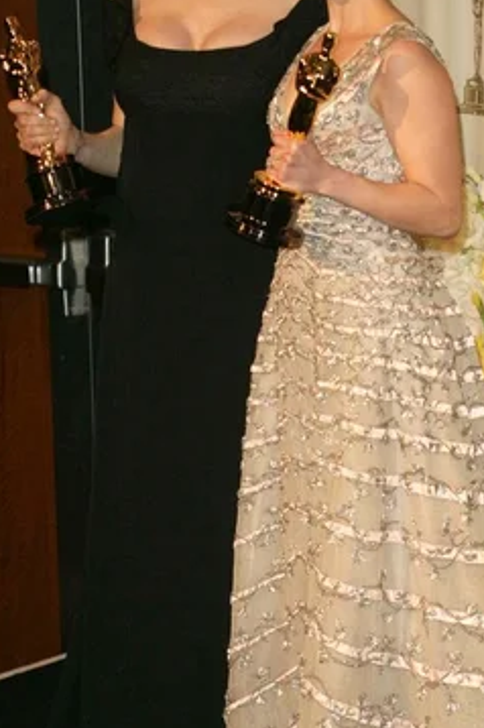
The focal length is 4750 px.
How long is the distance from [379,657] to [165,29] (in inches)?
50.0

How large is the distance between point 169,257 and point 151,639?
0.67m

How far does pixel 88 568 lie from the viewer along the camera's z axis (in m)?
8.20

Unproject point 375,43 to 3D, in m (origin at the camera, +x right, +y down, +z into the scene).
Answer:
(0.20, -0.49, 7.23)

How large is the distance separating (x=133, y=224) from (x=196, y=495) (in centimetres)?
47

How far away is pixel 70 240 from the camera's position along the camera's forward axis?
10.0m

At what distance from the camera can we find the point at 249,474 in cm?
761

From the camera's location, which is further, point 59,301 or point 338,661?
point 59,301

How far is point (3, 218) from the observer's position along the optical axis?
10.2 metres

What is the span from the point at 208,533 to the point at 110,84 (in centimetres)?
231

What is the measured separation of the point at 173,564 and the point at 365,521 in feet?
2.85

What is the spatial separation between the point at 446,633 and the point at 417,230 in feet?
2.02

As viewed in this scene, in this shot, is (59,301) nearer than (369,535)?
No

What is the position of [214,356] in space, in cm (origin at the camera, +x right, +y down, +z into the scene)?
(-5, -1, 791)

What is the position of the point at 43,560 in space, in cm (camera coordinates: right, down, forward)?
(-44, 43, 1048)

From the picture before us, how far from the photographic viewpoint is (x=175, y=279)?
793 centimetres

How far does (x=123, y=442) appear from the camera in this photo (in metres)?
8.05

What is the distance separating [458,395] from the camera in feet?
24.0

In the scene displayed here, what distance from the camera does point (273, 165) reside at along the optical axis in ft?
22.7

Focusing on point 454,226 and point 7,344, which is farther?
point 7,344

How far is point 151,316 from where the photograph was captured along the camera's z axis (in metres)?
7.98
